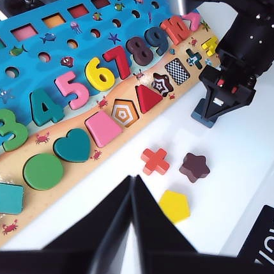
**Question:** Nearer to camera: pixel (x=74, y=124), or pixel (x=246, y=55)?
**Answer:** pixel (x=246, y=55)

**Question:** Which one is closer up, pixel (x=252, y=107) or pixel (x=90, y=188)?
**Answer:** pixel (x=90, y=188)

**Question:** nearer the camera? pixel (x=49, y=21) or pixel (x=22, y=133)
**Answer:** pixel (x=22, y=133)

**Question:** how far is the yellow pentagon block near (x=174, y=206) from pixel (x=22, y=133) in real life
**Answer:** 191 mm

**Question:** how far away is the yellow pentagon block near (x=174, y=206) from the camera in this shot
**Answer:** 344 mm

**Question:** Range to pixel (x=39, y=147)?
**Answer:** 328 mm

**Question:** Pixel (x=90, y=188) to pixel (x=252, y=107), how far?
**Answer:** 283 mm

